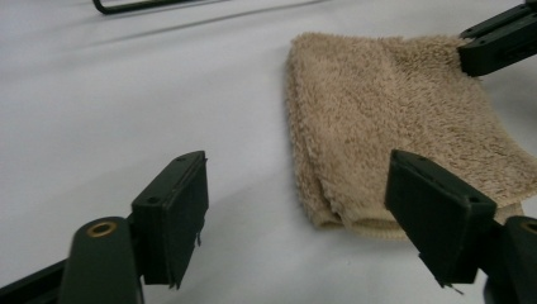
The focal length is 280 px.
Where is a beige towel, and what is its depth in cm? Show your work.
Location: (383, 96)
Opposite edges: (291, 135), (507, 135)
Apparent span = 507 − 291 = 216 px
Actual span ≈ 12.6 cm
Depth = focal length × actual span / apparent span = 280 × 12.6 / 216 = 16.3 cm
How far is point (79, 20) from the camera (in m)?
0.171
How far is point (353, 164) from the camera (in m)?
0.137
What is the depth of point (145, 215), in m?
0.066
